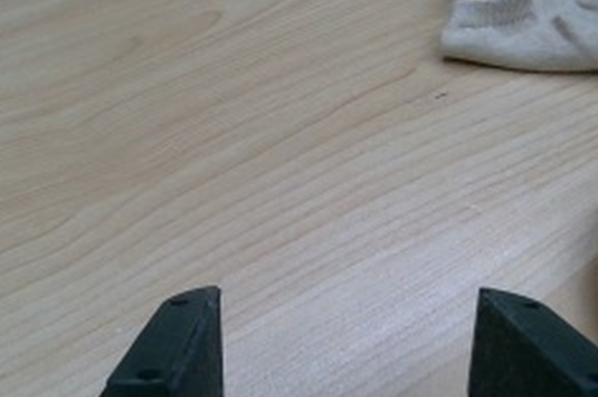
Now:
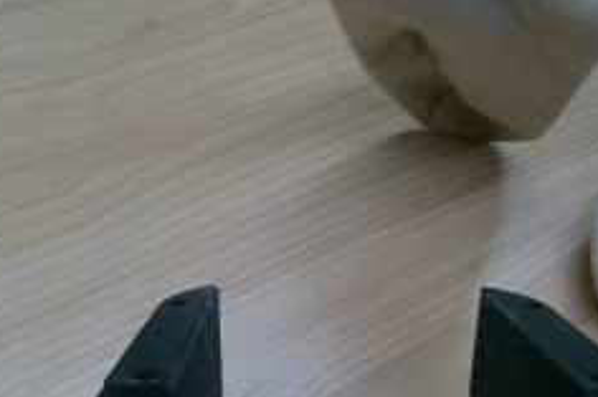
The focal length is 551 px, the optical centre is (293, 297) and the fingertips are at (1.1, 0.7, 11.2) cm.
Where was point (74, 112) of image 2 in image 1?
[60, 143]
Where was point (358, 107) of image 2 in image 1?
[353, 117]
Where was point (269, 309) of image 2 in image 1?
[262, 347]
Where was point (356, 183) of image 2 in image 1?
[351, 202]
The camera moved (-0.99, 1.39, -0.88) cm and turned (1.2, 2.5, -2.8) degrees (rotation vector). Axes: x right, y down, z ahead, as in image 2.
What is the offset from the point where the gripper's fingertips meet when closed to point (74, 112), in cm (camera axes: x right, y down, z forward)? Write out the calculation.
In image 1: (60, 143)
Lens distortion: small
Corrected for the turn = (60, 143) rotated by (-1.2, -2.5, 2.8) degrees = (40, 141)
Disparity in x = 40 - 74 = -34 px
Pixels from centre = 40 - 293 = -253 px
Depth = (focal length * move right - pixels from centre * move ahead) / disparity = (551 * (-0.99) - (-253) * (-0.88)) / (-34) = (-545.49 - 222.64) / (-34) = -768.13 / (-34) = 22.6 cm
Right of the camera ~ -9.1 cm
Down from the camera ~ -7.7 cm
Offset = (right, down, depth) - fingertips = (-9.1, -7.7, 22.6) - (1.1, 0.7, 11.2) = (-10.2, -8.4, 11.4) cm
Between the fingers? no
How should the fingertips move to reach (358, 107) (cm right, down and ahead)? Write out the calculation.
In image 1: (353, 117)
Lens distortion: small
Corrected for the turn = (353, 117) rotated by (-1.2, -2.5, 2.8) degrees = (337, 133)
Disparity in y = 133 - 107 = 26 px
Pixels from centre = 133 - 297 = -164 px
Depth = (focal length * move down - pixels from centre * move ahead) / disparity = (551 * 1.39 - (-164) * (-0.88)) / 26 = (765.89 - 144.32) / 26 = 621.57 / 26 = 23.9 cm
Right of the camera = (x - centre x) * depth / focal length = (358 - 293) * 23.9 / 551 = 2.8 cm
Down from the camera = (y - centre y) * depth / focal length = (107 - 297) * 23.9 / 551 = -8.2 cm
Offset = (right, down, depth) - fingertips = (2.8, -8.2, 23.9) - (1.1, 0.7, 11.2) = (1.7, -8.9, 12.7) cm
Between the fingers? no
